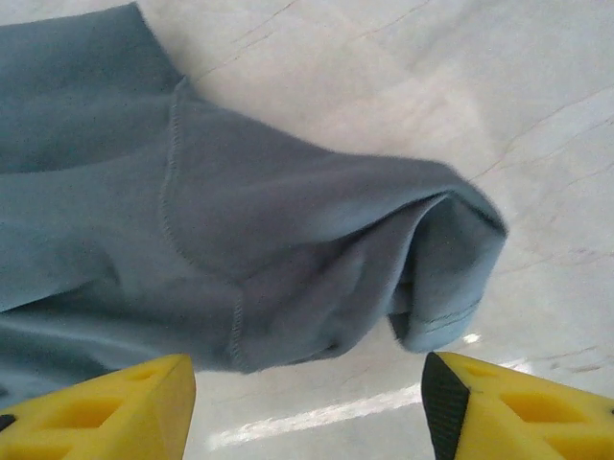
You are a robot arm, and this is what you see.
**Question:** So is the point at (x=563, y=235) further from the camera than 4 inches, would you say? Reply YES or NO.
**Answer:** YES.

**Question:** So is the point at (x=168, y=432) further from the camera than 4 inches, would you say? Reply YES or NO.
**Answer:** NO.

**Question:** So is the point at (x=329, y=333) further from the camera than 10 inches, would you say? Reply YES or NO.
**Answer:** NO.

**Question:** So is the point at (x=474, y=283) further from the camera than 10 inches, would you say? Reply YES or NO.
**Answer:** NO.

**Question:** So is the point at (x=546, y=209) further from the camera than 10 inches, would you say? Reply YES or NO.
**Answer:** NO.

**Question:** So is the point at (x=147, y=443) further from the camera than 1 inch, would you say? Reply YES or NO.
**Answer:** YES.

